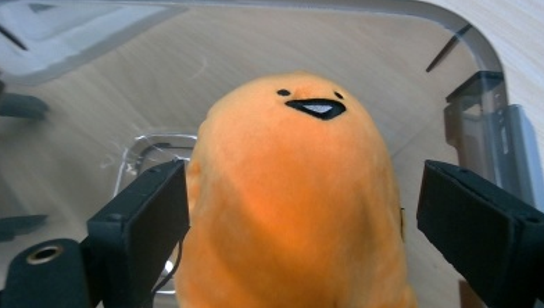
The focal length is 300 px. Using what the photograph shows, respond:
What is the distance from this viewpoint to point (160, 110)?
0.864 ft

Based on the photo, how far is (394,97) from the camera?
0.841ft

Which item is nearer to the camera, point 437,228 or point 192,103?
point 437,228

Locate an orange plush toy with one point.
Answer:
(296, 211)

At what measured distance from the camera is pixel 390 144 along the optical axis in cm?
24.3

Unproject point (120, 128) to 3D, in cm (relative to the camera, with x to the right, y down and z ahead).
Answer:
(-13.0, -2.2, 26.0)

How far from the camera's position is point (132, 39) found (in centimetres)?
28.9

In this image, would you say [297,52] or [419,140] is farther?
[297,52]

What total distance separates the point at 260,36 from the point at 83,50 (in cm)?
16.8

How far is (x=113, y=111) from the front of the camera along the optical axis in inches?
10.46

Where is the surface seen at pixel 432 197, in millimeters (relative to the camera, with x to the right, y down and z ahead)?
(47, 13, 88)

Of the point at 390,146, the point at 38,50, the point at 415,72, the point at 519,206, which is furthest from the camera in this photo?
the point at 38,50

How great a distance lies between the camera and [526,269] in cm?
6.1

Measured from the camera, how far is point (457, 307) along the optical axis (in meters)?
0.204

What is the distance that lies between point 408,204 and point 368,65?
125 millimetres

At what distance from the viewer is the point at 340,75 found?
26.5 cm

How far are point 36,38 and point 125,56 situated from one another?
0.312ft

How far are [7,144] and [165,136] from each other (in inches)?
5.46
